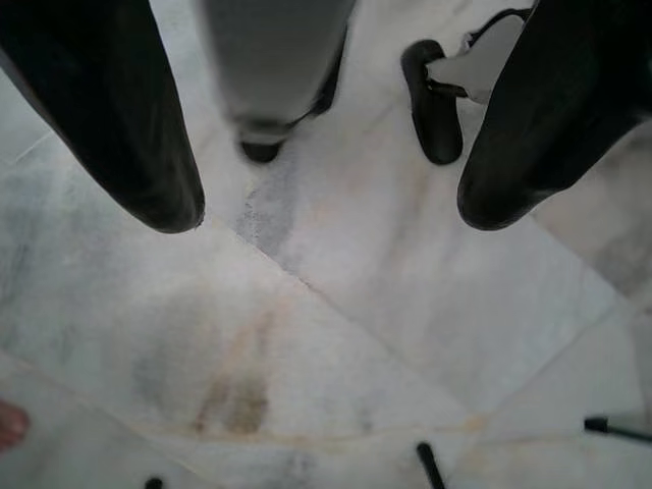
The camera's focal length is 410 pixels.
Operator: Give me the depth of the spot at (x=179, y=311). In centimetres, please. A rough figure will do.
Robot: About 60 centimetres.
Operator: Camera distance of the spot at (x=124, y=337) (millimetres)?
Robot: Around 591 millimetres.
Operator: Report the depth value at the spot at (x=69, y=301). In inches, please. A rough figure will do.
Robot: The camera is 23 inches from the spot at (x=69, y=301).
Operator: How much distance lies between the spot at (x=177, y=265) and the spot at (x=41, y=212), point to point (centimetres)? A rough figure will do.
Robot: Close to 20 centimetres.
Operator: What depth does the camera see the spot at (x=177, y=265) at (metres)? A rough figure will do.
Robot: Depth: 0.60 metres.
